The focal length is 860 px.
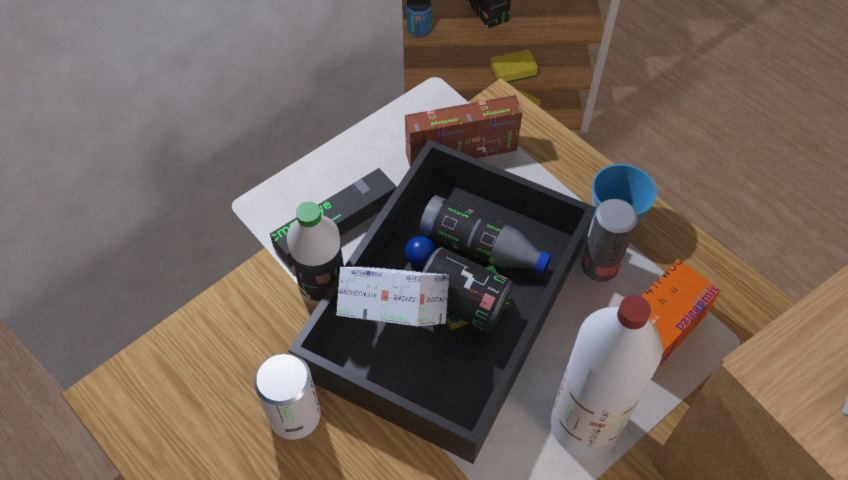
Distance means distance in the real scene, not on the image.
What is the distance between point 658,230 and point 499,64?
1188 mm

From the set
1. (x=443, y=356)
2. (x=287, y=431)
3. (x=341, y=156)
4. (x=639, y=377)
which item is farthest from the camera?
(x=341, y=156)

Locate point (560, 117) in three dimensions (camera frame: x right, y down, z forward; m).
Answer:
(0.398, -0.358, 2.511)

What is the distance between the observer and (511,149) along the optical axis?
1329 mm

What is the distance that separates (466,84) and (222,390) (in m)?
1.428

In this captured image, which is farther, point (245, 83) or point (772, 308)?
point (245, 83)

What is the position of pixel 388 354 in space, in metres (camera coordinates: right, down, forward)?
(-0.047, 0.152, 1.146)

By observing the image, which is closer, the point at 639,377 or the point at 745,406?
the point at 745,406

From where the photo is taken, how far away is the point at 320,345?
1.144m

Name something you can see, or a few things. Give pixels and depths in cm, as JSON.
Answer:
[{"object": "can", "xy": [287, 395], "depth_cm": 98.8}]

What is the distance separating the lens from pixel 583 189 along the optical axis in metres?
1.297

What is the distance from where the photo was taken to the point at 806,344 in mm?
830

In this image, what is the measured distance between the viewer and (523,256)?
117.7 cm

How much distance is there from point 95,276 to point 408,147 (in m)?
0.575

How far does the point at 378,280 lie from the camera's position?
1.049 m

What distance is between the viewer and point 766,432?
813 mm

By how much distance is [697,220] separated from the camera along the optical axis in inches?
91.67

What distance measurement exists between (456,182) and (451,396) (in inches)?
13.20
